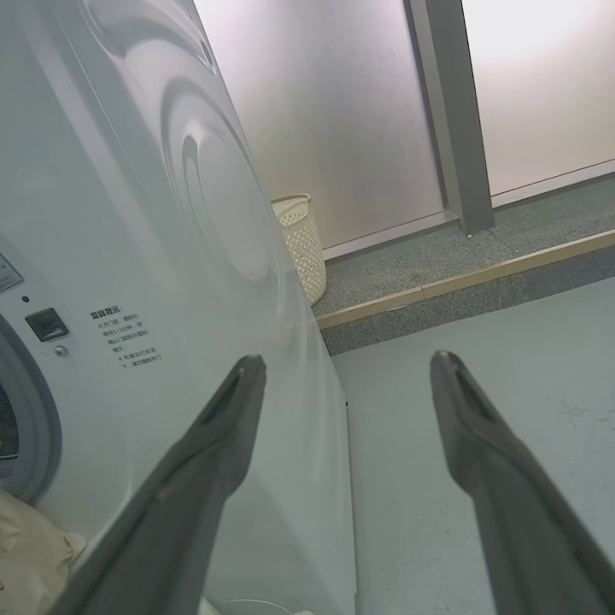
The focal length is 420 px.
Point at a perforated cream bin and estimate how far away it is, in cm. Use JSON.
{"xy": [291, 206], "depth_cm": 94.1}
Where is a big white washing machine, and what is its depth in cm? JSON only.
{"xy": [29, 172], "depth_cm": 24.2}
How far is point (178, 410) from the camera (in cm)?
32.3
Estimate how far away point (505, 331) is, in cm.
95.6
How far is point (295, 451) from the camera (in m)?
0.464
